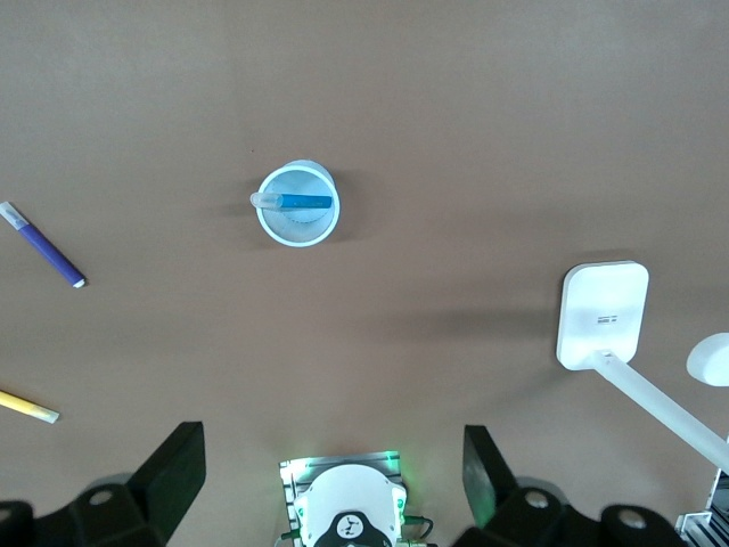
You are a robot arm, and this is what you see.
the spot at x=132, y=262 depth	0.590 m
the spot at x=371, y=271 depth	0.616 m
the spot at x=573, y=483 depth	0.776 m
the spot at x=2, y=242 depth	0.569 m
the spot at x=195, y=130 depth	0.538 m
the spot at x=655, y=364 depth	0.700 m
